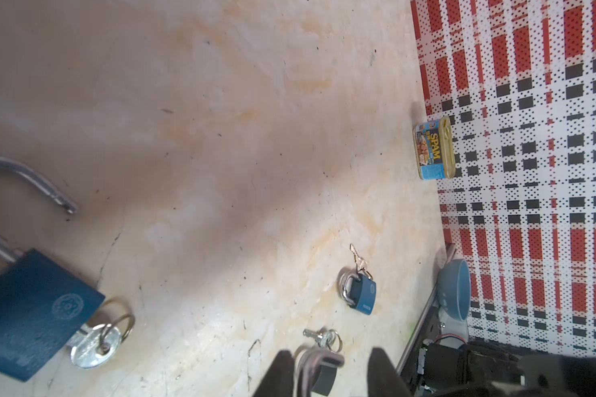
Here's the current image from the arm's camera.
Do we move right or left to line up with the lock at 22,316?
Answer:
left
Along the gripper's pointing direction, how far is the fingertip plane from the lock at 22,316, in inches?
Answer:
about 0.7 inches
